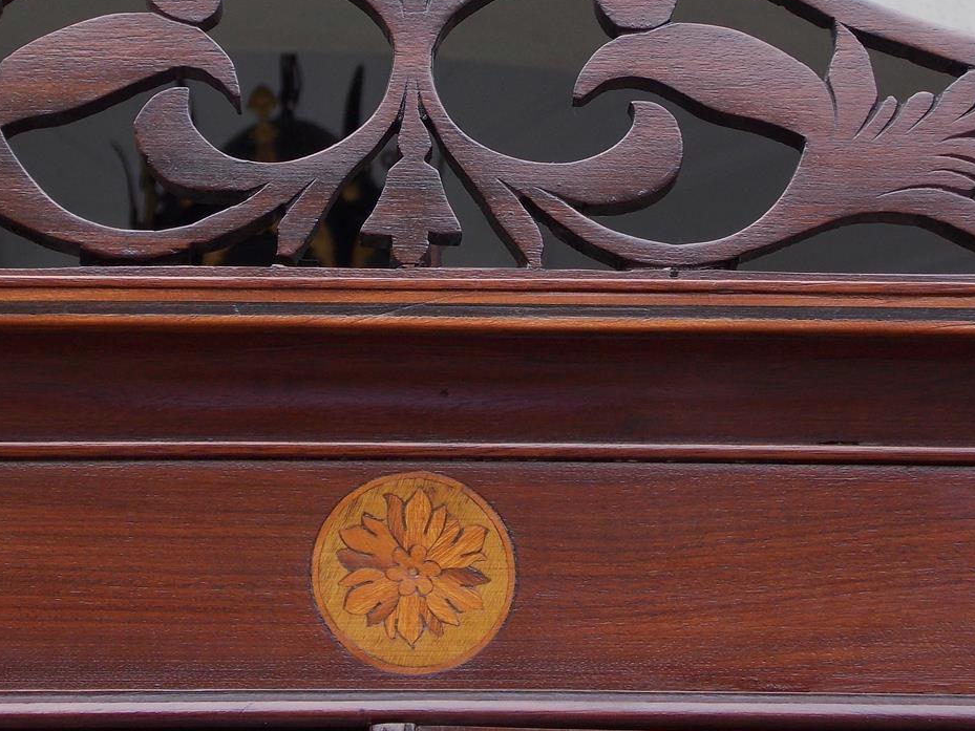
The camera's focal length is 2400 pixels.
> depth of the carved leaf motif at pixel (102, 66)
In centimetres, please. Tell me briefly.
The z-distance from the camera to the carved leaf motif at pixel (102, 66) is 78.3 centimetres.
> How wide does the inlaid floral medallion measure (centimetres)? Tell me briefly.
Side to side, the width of the inlaid floral medallion is about 6.4 centimetres.
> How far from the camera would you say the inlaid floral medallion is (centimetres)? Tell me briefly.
The inlaid floral medallion has a depth from the camera of 75.4 centimetres.
